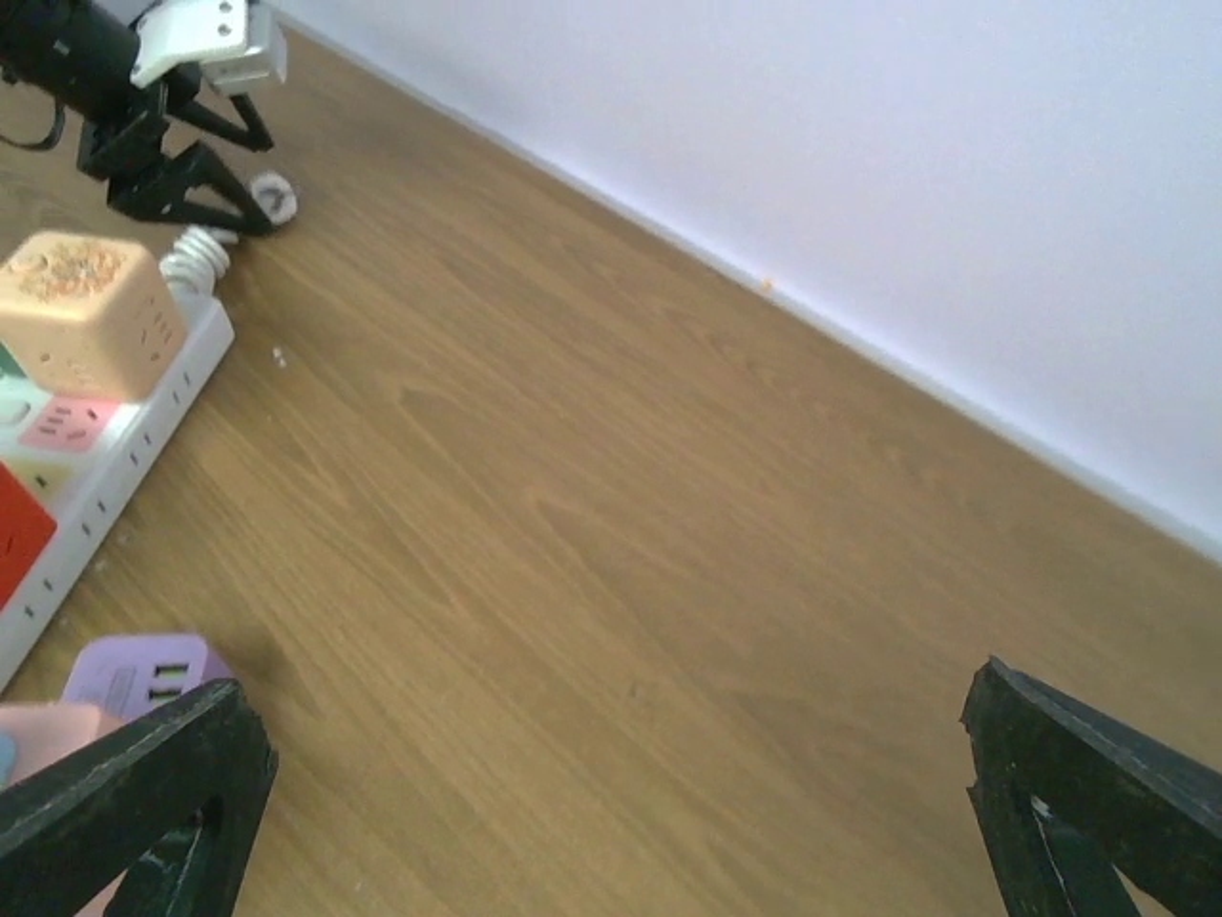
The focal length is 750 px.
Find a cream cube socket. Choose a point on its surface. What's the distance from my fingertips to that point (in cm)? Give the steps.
Where the fingertips would meet: pixel (617, 718), depth: about 9.6 cm
Cream cube socket: pixel (90, 319), depth: about 32.2 cm
Forward = object depth - fingertip depth = 32.2 - 9.6 = 22.6 cm
Right of the fingertips: about -22.9 cm
Down from the fingertips: about -9.5 cm
Total distance = sqrt(forward^2 + right^2 + down^2) = sqrt(22.6^2 + (-22.9)^2 + (-9.5)^2) = 33.5 cm
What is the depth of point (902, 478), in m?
0.416
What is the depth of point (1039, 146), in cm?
36.6
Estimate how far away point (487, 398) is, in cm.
42.8
